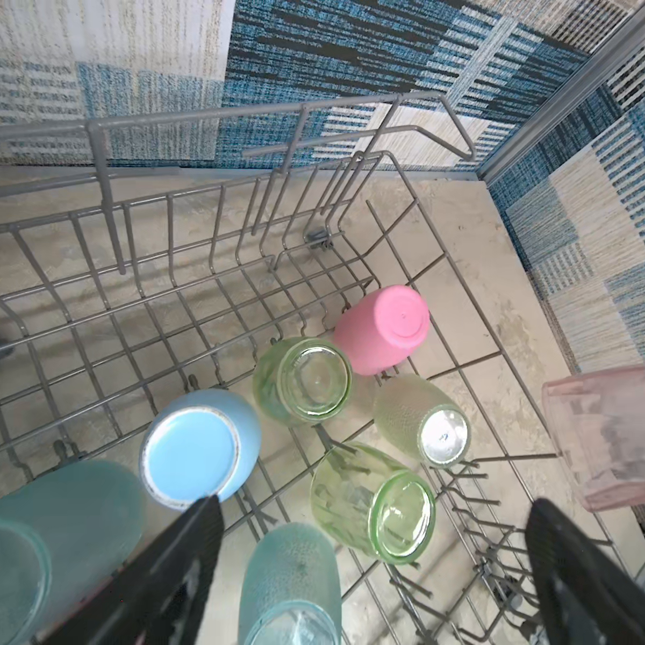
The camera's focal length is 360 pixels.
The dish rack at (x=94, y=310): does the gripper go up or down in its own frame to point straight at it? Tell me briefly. Move the gripper down.
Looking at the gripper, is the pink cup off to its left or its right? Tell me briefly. My answer: right.
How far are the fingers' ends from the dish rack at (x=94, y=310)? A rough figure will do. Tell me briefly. Something like 376 mm.
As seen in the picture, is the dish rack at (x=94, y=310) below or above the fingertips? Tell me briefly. In the picture, the dish rack at (x=94, y=310) is above the fingertips.
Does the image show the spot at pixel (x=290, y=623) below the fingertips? Yes.
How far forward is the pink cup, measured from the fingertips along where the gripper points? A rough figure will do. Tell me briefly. The pink cup: 229 mm.
